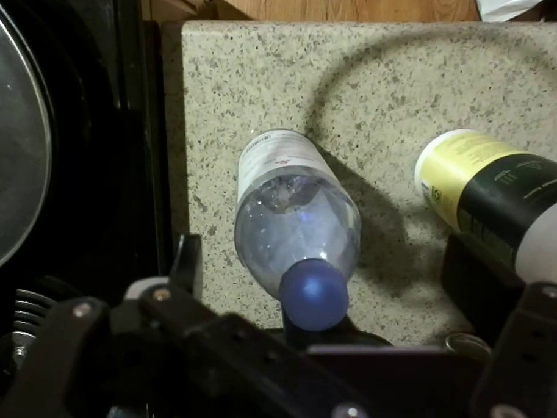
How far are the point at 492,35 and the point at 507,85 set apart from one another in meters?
0.05

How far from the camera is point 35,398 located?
78 mm

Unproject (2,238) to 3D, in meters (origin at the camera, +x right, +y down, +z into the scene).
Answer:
(-0.211, 0.022, 0.326)

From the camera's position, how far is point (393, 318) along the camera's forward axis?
1.681ft

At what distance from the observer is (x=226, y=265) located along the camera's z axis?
1.542 ft

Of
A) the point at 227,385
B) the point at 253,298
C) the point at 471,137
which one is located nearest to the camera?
the point at 227,385

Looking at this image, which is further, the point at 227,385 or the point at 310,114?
the point at 310,114

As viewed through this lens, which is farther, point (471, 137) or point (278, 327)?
point (278, 327)

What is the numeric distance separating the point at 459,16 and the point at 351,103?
37.71 inches

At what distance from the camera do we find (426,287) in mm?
501

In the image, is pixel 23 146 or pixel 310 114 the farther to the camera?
pixel 310 114

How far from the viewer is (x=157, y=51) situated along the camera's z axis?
0.39 m

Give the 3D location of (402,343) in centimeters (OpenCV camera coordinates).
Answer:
(14.0, 15.4, 52.5)

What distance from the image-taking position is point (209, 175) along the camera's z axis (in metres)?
0.44

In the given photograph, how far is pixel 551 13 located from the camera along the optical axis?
43.30 inches

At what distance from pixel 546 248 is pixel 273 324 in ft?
0.98

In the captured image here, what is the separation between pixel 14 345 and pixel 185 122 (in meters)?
0.27

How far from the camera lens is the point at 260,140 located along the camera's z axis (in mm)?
386

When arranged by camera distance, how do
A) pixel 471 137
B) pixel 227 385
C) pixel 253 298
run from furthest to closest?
pixel 253 298 → pixel 471 137 → pixel 227 385

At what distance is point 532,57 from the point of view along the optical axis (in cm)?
42.9

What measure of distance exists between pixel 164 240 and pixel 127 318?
0.32 m

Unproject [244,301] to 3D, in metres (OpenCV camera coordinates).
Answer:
(-0.037, 0.100, 0.486)

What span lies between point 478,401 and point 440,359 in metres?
0.02
